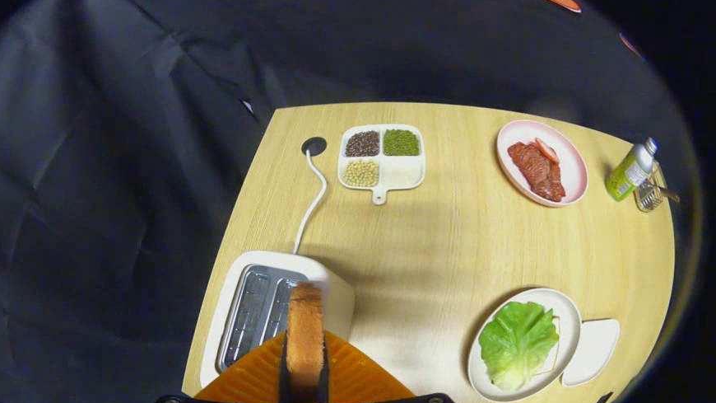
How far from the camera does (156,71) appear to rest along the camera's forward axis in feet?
1.73

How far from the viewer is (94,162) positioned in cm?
46.0

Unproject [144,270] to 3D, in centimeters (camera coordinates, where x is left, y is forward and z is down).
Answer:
(65.3, 61.7, 23.6)

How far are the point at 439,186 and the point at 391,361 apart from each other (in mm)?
335

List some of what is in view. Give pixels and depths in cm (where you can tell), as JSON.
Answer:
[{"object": "white toaster", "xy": [332, 290], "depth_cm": 25.7}, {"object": "green bottle", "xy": [629, 171]}, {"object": "white divided dish", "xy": [383, 158], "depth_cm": 49.4}, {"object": "green lettuce leaf", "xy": [518, 341], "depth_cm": 28.5}, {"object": "empty small white tray", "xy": [592, 349]}, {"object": "small glass jar", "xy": [650, 195]}]

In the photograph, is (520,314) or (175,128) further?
(175,128)

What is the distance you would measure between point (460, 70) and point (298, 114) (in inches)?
16.79

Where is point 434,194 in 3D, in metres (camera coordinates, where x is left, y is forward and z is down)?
(-0.135, 0.460, -0.017)

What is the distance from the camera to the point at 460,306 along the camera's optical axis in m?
0.35

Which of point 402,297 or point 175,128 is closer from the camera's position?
point 402,297

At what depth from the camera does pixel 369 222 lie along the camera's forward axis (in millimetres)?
453

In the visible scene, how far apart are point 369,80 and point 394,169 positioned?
381 millimetres

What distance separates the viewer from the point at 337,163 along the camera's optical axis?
53.3cm

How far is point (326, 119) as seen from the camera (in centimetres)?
61.5

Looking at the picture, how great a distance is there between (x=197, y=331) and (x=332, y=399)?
499mm

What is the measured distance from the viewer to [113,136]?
0.52 metres

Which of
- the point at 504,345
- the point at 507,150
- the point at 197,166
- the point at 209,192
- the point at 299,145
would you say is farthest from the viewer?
the point at 209,192

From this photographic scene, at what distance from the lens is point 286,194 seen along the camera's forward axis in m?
0.52
